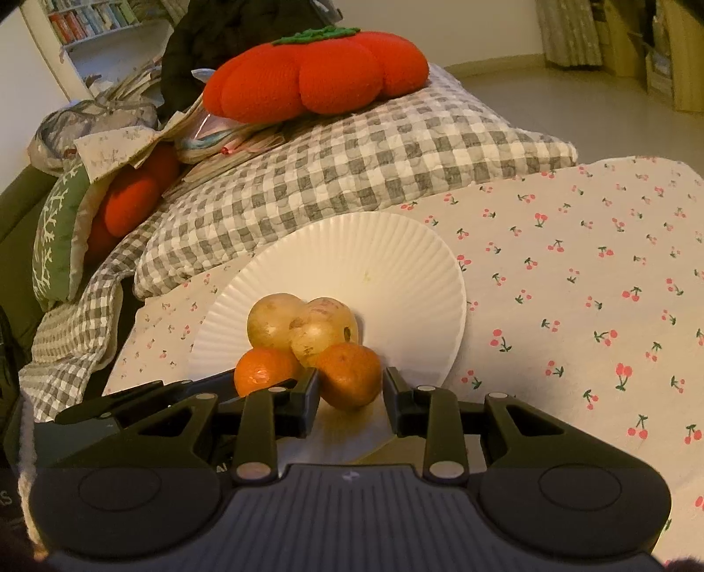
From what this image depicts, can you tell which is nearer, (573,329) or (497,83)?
(573,329)

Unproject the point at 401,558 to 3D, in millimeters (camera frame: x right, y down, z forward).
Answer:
(7, 37, 35)

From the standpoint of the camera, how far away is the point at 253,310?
0.231 metres

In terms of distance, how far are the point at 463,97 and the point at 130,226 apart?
60.5 cm

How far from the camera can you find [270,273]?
0.917 ft

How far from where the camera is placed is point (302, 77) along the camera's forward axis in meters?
0.341

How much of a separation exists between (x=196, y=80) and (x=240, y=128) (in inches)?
24.10

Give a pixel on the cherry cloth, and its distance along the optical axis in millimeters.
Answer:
(594,285), 185 millimeters

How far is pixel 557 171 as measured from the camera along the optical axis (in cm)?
26.0

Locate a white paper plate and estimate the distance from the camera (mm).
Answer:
(396, 263), 231 mm

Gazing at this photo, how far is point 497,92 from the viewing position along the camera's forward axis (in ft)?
4.412

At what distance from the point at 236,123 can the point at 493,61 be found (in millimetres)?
1911

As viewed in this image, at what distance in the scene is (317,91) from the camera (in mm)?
348

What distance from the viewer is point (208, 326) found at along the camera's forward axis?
0.843 ft

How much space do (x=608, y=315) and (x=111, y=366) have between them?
0.568m

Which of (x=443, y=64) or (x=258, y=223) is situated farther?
(x=443, y=64)

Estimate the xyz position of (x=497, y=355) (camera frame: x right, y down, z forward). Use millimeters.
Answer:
(93, 36, 190)

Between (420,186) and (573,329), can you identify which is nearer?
(573,329)

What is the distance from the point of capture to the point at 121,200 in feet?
1.596
